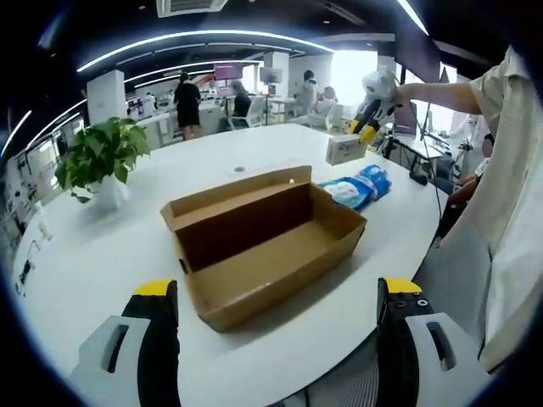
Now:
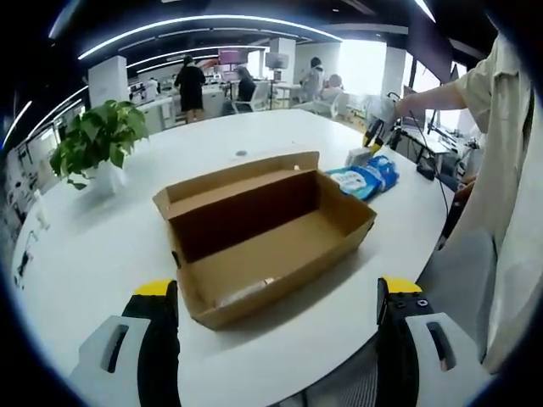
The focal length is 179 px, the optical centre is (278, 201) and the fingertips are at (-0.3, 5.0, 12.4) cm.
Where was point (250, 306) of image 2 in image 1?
[252, 307]
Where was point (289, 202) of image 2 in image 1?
[285, 213]
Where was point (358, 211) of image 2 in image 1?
[349, 219]
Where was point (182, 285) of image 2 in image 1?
[189, 290]
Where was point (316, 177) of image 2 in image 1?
[309, 189]
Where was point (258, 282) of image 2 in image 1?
[258, 286]
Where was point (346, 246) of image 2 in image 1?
[339, 251]
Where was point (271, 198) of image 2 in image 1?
[269, 210]
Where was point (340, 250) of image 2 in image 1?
[333, 255]
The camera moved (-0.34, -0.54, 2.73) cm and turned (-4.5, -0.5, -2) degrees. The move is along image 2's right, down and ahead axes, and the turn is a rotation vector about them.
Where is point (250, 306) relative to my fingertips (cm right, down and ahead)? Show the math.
Match in image 1: (252, 307)
Lens distortion: large, but it mostly cancels out here
Without the rotation = (252, 307) rotated by (4.5, 0.5, 2) degrees = (251, 288)
Shift in y = 288 − 306 = -18 px
Pixels from centre = 288 − 201 = 87 px
Depth = (focal length × move down − pixels from centre × move ahead) / shift = (179 × (-0.54) − 87 × 2.73) / (-18) = (-96.66 − 237.51) / (-18) = -334.17 / (-18) = 18.6 cm
Right of the camera ≈ -3.3 cm
Down from the camera ≈ 12.5 cm
Offset = (right, down, depth) − fingertips = (-3.3, 12.5, 18.6) − (-0.3, 5.0, 12.4) = (-3.0, 7.5, 6.2) cm
Between the fingers? no
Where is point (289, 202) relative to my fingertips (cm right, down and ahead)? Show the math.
Match in image 1: (285, 213)
Lens distortion: small
Without the rotation = (285, 213) rotated by (4.5, 0.5, 2) degrees = (286, 199)
Shift in x = 286 − 289 = -3 px, too small to triangulate
Estimated depth ≈ 35.3 cm
Right of the camera ≈ 2.3 cm
Down from the camera ≈ 0.1 cm
Offset = (right, down, depth) − fingertips = (2.3, 0.1, 35.3) − (-0.3, 5.0, 12.4) = (2.6, -4.9, 22.9) cm
Between the fingers? no
